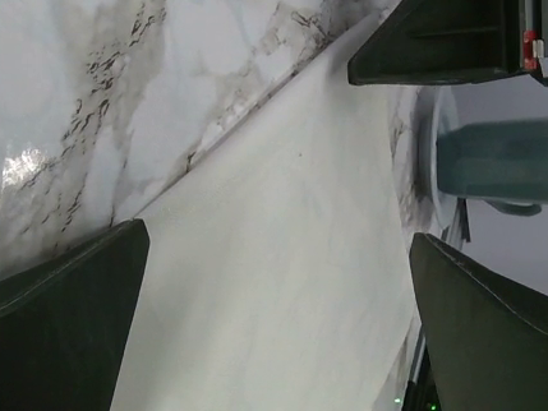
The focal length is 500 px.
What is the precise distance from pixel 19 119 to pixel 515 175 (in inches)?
17.26

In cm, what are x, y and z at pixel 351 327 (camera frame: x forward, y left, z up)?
(33.0, -5.1, -8.0)

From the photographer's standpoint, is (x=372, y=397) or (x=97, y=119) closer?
(x=97, y=119)

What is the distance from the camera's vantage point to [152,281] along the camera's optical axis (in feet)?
0.539

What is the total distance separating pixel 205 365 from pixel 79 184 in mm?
89

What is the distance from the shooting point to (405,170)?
0.445 meters

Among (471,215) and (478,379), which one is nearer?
(478,379)

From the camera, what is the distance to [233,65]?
20.1 cm

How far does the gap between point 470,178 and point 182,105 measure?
14.86 inches

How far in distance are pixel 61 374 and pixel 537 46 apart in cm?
25.3

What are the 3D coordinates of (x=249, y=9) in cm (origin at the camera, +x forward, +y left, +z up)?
(21.0, 1.0, 8.4)

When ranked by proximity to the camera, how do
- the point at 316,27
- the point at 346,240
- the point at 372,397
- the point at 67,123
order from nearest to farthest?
the point at 67,123, the point at 316,27, the point at 346,240, the point at 372,397

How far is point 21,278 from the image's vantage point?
10.6 centimetres

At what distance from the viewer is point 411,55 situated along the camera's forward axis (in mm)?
257

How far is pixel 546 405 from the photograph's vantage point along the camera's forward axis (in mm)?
72

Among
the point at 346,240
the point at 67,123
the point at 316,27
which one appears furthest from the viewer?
the point at 346,240

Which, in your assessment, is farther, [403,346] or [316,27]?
[403,346]

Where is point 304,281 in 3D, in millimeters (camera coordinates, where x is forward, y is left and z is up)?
(265, -16, -40)

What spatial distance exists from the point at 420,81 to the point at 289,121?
7.9 cm

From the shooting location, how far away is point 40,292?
0.325 ft

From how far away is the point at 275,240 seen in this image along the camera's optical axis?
0.772ft

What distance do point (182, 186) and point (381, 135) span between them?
219 millimetres

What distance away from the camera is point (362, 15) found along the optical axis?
33.2 centimetres
